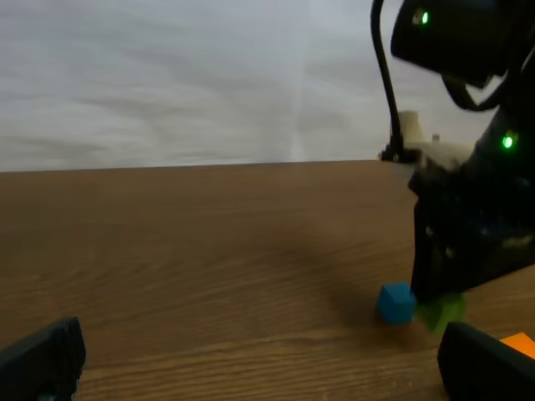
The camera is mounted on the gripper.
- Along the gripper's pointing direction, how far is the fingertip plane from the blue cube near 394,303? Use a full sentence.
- The forward offset of the blue cube near 394,303 from the gripper's fingertips along the approach axis is 7.9 inches.
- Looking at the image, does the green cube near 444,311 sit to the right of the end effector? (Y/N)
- Y
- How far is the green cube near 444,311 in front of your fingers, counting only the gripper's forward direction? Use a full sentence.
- Projected onto the approach axis, the distance from the fingertips to the green cube near 444,311 comes to 6.2 inches.
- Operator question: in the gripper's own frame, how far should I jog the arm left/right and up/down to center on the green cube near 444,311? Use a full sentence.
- In gripper coordinates, pointing the fingers straight at the green cube near 444,311 calls for a shift of 5.3 inches to the right and 4.9 inches down.
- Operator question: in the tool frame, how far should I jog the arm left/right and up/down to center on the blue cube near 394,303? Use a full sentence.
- To line the gripper up with the blue cube near 394,303 in its own frame, it should move 4.5 inches to the right and 6.2 inches down.
